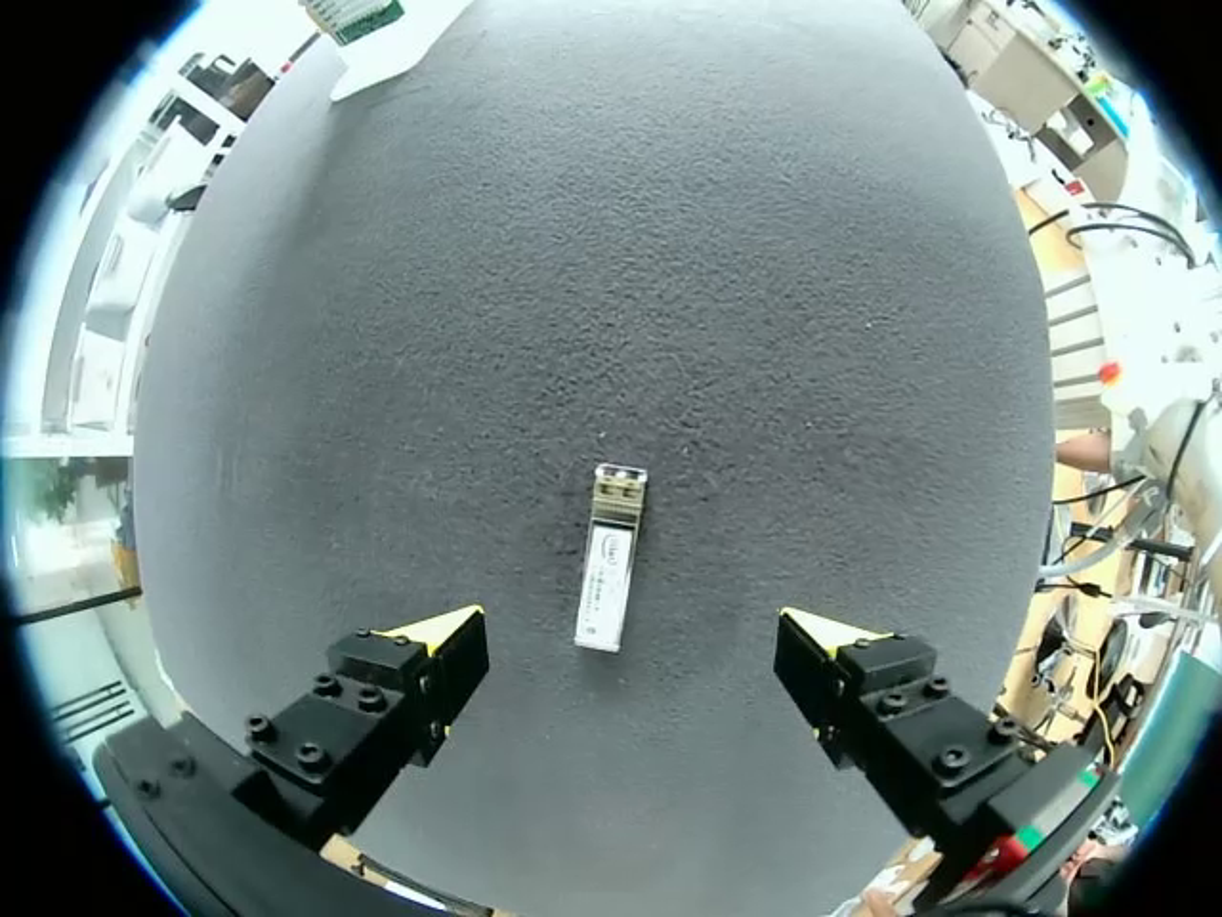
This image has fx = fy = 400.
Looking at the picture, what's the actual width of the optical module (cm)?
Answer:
1.4 cm
